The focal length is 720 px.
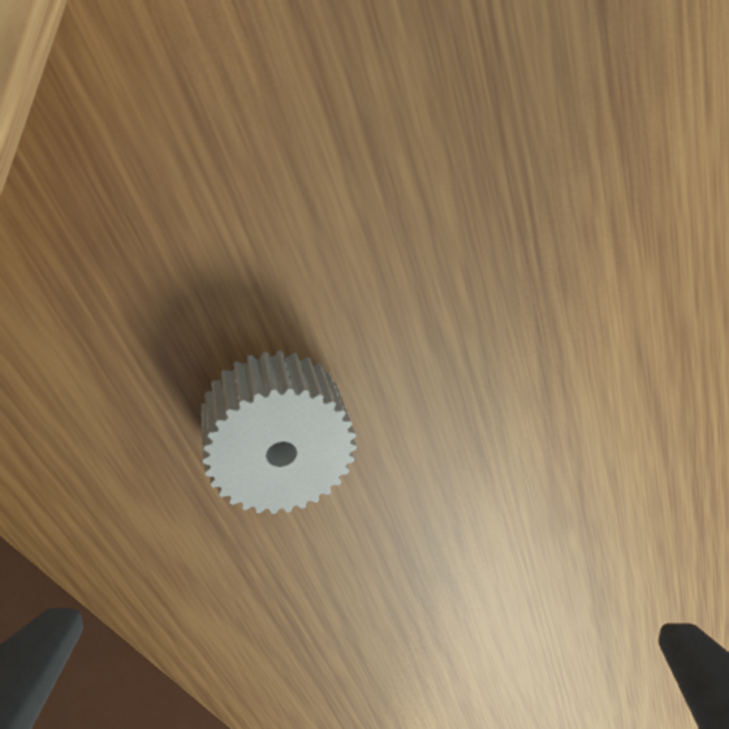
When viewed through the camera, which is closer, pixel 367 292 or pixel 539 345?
pixel 367 292

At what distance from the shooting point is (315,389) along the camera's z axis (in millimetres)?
169

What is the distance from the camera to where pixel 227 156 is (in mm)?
153

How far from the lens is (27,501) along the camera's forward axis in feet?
0.60

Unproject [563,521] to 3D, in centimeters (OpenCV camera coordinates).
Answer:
(6.5, 5.2, 23.5)

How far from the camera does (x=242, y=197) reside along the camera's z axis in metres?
0.16

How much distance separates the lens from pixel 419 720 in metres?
0.27

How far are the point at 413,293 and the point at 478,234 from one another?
21 millimetres

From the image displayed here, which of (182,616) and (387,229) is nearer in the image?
(387,229)

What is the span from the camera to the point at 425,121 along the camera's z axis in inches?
6.26

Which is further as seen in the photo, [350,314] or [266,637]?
[266,637]

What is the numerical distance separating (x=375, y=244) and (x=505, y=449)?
3.13 inches

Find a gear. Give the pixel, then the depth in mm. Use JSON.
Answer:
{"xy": [271, 415], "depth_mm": 166}

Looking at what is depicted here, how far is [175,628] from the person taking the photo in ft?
0.72

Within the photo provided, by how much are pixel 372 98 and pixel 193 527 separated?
0.406ft

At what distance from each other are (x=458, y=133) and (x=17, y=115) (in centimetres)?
9.0

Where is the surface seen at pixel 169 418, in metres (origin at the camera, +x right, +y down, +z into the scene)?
(-0.049, 0.014, 0.182)

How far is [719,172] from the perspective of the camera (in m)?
0.18
